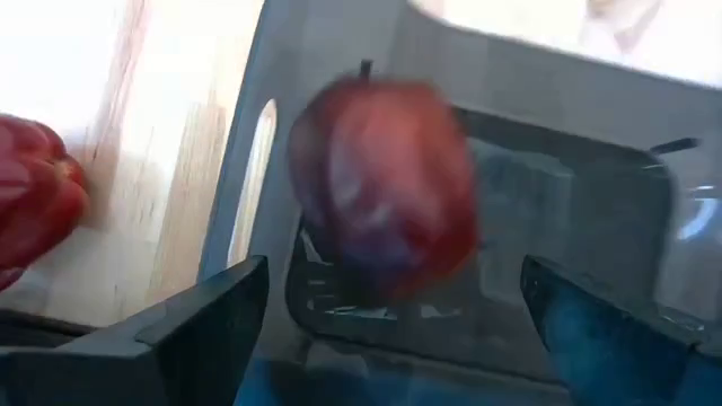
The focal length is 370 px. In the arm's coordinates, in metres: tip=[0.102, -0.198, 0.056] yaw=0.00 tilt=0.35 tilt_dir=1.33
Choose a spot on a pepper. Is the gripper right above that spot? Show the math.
Pepper: pixel (43, 196)
Going straight down, the gripper lands at: (372, 243)
Offset right in the image: about -0.133 m
Offset up in the image: about 0.023 m
Image right, in the arm's axes = (cos(yaw), sin(yaw)) = (cos(0.00), sin(0.00)) = (1.000, 0.000)
Image up, in the arm's axes = (-sin(yaw), cos(yaw)) = (0.000, 1.000)
Move = offset right * image right + offset up * image up = -0.133 * (1.000, 0.000) + 0.023 * (0.000, 1.000) = (-0.133, 0.023) m
Target = tip + move = (0.102, -0.198) + (-0.133, 0.023) = (-0.031, -0.175) m
Length of the move = sqrt((-0.133)^2 + 0.023^2) = 0.135 m
Lined up (within 0.02 m)? 0.135 >= 0.02, so no
